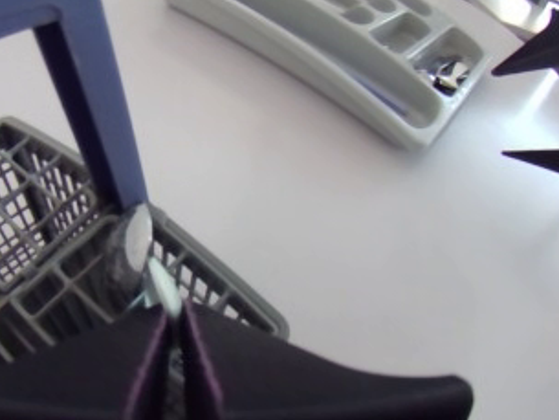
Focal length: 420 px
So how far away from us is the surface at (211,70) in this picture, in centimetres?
In this image, the depth of the surface at (211,70) is roughly 38.0 cm.
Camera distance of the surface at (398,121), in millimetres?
The camera sees the surface at (398,121) at a depth of 333 mm.
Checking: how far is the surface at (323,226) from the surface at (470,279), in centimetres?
Straight-line distance, the surface at (323,226) to the surface at (470,279): 12.8 cm.
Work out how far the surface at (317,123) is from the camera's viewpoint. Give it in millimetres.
The z-distance from the camera to the surface at (317,123) is 363 mm.
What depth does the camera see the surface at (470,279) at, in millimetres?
The surface at (470,279) is at a depth of 301 mm.
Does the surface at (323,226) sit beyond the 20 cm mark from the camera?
Yep.
